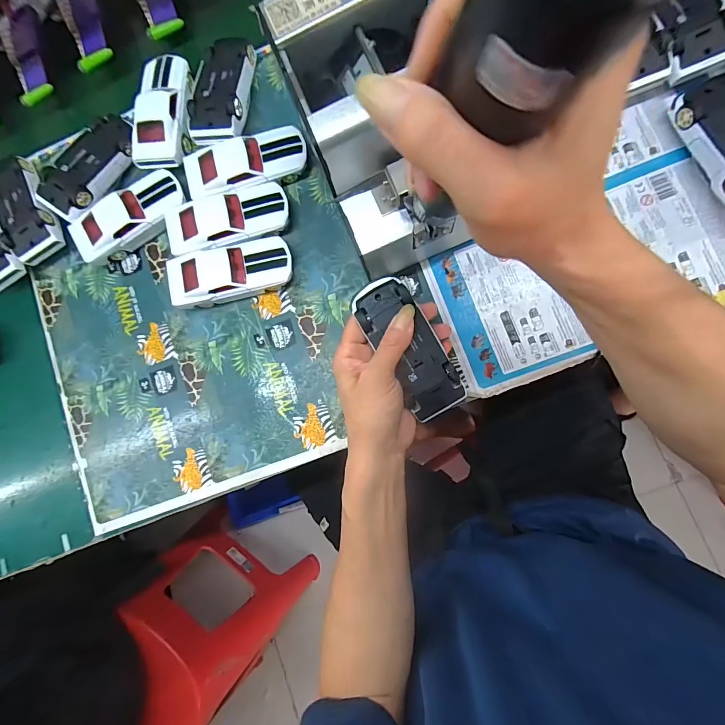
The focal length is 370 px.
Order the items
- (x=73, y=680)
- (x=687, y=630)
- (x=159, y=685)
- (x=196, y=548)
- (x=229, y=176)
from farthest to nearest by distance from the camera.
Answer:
(x=196, y=548) > (x=159, y=685) > (x=73, y=680) > (x=229, y=176) > (x=687, y=630)

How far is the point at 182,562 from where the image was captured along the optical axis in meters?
0.813

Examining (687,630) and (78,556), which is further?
(78,556)

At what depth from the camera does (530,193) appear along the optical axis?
0.122 metres

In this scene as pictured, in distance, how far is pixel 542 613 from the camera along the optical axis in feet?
1.003

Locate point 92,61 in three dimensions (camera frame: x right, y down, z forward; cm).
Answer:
(-30.2, -33.7, 40.8)

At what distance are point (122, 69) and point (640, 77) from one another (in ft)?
1.968

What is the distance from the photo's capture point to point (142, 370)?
1.331 ft

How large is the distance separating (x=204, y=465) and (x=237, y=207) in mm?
273

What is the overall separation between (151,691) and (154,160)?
2.630 feet

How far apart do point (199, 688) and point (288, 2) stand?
923 mm

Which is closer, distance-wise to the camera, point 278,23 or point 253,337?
point 278,23

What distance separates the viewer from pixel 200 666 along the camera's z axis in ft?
2.159

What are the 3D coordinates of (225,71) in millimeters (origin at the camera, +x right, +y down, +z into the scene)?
(-143, -303, 380)

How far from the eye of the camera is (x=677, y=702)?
199mm

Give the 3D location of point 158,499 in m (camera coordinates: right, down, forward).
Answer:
(-0.218, 0.146, 0.391)

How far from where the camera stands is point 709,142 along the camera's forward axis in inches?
12.47

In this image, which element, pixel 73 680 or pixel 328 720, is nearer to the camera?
pixel 328 720

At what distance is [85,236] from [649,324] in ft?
1.669

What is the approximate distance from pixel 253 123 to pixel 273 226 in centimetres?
13.7

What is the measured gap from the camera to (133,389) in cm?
40.5

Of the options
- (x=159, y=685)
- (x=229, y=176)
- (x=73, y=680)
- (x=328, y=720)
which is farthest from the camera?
(x=159, y=685)

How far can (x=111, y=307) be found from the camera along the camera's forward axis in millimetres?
413
